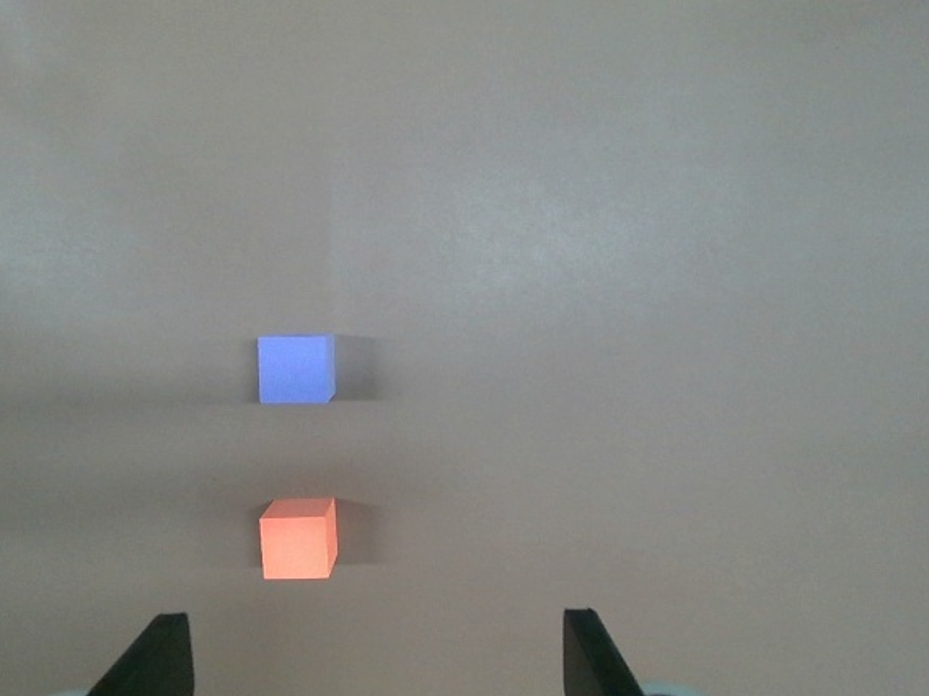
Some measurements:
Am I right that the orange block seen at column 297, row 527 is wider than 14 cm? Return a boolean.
False

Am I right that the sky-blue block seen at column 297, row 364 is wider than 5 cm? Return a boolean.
True

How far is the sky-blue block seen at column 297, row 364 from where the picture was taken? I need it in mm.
560 mm.

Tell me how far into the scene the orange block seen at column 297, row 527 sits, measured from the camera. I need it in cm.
58.6 cm.

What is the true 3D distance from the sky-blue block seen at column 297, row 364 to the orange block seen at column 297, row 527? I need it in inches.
6.0 in.

